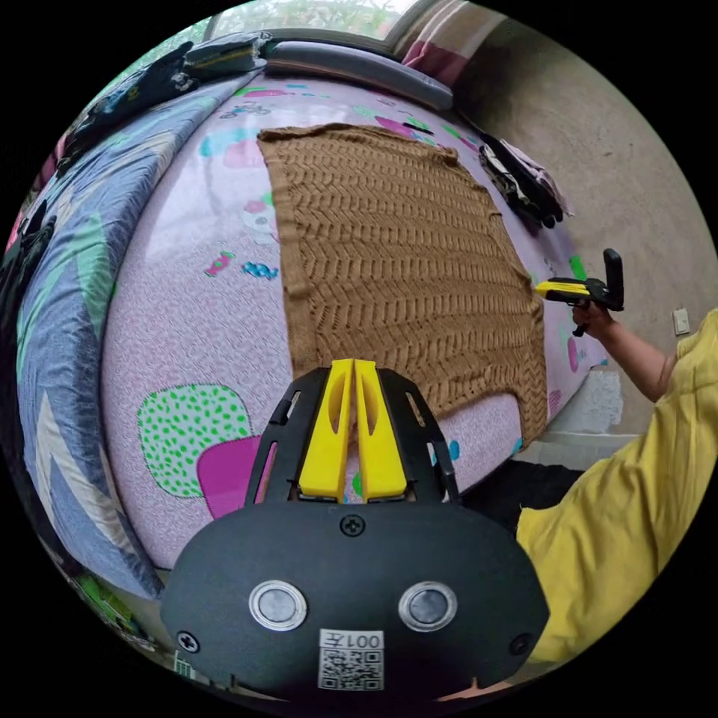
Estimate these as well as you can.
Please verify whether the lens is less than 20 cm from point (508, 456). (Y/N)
N
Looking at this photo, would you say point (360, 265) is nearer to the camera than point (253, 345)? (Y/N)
N
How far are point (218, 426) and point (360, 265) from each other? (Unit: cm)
~25.5 cm
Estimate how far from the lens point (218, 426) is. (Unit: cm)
~18.3 cm
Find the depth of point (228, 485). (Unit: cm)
~17.4 cm
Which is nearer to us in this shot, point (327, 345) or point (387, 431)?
Point (387, 431)
